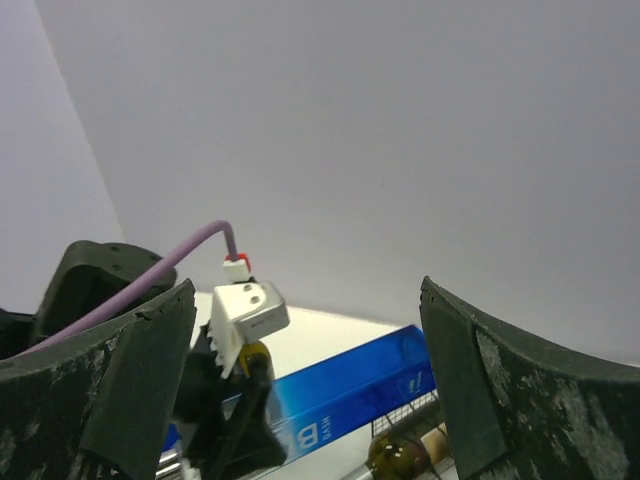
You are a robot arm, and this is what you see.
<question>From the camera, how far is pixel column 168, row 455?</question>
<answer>Around 34.0 cm</answer>
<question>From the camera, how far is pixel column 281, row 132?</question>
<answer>Around 72.6 cm</answer>
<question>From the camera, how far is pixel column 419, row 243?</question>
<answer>Around 75.0 cm</answer>
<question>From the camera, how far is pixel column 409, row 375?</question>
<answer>Around 42.9 cm</answer>
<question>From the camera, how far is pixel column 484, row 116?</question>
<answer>Around 60.6 cm</answer>
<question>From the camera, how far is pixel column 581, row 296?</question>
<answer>Around 69.9 cm</answer>
